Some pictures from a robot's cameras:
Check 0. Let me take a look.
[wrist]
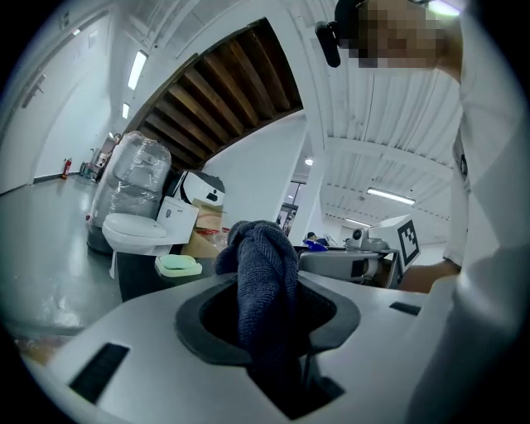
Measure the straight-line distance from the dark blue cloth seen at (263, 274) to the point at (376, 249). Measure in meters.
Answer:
They're about 0.154m apart.
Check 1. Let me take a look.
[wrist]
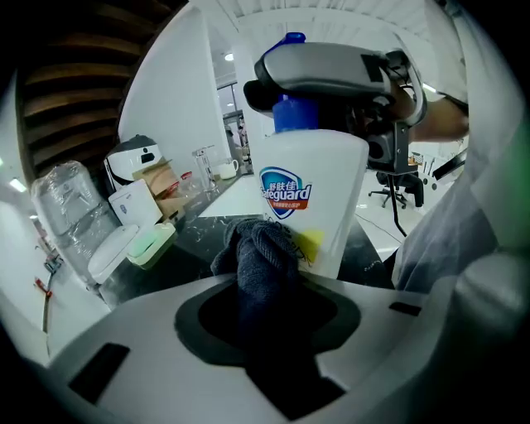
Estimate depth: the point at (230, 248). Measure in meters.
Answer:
0.101m.
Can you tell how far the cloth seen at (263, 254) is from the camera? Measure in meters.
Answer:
Looks like 0.086m.
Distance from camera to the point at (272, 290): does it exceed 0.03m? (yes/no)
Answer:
yes
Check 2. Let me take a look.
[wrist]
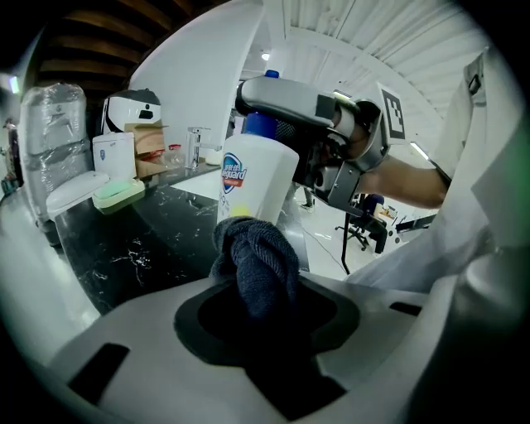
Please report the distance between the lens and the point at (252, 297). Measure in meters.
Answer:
Its depth is about 0.072m.
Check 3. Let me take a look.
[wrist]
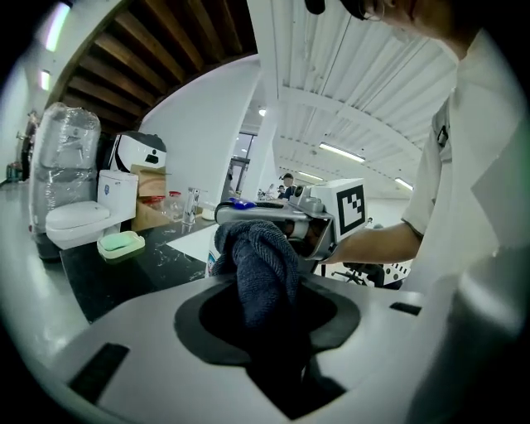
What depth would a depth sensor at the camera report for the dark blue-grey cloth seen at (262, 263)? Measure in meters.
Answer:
The dark blue-grey cloth seen at (262, 263) sits about 0.078m away.
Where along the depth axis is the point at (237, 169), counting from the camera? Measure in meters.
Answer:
Roughly 5.986m from the viewpoint.
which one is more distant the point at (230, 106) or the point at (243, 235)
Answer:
The point at (230, 106) is deeper.
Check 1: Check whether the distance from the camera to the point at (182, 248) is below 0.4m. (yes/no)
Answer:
yes
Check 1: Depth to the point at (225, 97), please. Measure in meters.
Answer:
Roughly 3.897m.
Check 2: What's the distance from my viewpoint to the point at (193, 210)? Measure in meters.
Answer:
About 0.228m from the camera.
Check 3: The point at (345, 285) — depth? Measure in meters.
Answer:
0.068m from the camera.
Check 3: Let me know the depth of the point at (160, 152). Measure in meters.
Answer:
Roughly 0.998m.
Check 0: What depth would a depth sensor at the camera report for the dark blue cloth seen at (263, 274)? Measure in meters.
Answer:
0.076m.
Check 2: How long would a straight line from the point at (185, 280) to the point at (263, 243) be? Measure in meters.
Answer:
Best guess: 0.106m.
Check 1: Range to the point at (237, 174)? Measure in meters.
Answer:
0.689m or so.
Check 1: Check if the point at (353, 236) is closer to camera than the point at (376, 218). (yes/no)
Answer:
yes
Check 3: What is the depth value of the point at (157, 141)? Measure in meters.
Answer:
0.935m from the camera.
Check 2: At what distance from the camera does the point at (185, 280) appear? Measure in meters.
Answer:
Maybe 0.114m.
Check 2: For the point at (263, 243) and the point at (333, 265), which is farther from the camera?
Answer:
It's the point at (333, 265).
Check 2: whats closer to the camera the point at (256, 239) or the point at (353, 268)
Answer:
The nearer one is the point at (256, 239).
